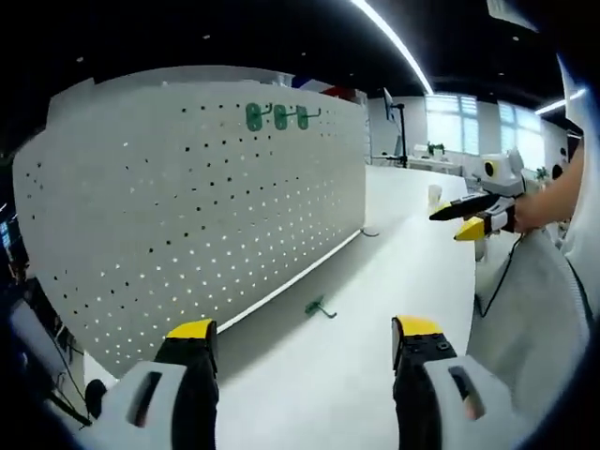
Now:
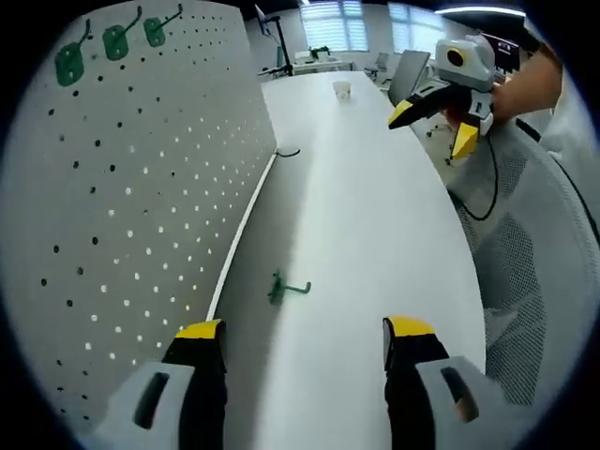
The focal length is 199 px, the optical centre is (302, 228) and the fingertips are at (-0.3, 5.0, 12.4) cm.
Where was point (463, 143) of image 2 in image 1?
[466, 229]
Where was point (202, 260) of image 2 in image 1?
[269, 274]
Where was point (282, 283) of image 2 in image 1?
[320, 304]
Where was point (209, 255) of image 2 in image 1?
[274, 274]
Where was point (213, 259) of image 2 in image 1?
[276, 277]
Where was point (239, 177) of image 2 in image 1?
[326, 233]
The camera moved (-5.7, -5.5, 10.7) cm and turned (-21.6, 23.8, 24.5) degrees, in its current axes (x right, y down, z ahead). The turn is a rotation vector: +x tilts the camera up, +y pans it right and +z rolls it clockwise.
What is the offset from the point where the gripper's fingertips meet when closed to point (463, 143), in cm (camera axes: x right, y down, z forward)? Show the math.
Match in image 1: (466, 229)
Lens distortion: significant, but it mostly cancels in the depth
Without the rotation = (466, 229) rotated by (21.6, -23.8, -24.5) degrees = (343, 112)
Shift in x = 343 - 463 = -120 px
Pixels from centre = 343 - 302 = 41 px
Depth = (focal length * move right - pixels from centre * move ahead) / shift = (199 * (-5.7) - 41 * 10.7) / (-120) = (-1134.3 - 438.7) / (-120) = -1573 / (-120) = 13.1 cm
Right of the camera ≈ 15.5 cm
Down from the camera ≈ -8.2 cm
Offset = (right, down, depth) - fingertips = (15.5, -8.2, 13.1) - (-0.3, 5.0, 12.4) = (15.8, -13.2, 0.7) cm
Between the fingers? no
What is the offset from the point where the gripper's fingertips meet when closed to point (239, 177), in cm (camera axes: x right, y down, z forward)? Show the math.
Match in image 1: (326, 233)
Lens distortion: too large to triangulate
Depth ≈ 29.5 cm
Right of the camera ≈ -10.0 cm
Down from the camera ≈ -8.0 cm
Offset = (right, down, depth) - fingertips = (-10.0, -8.0, 29.5) - (-0.3, 5.0, 12.4) = (-9.7, -13.0, 17.1) cm
Between the fingers? no
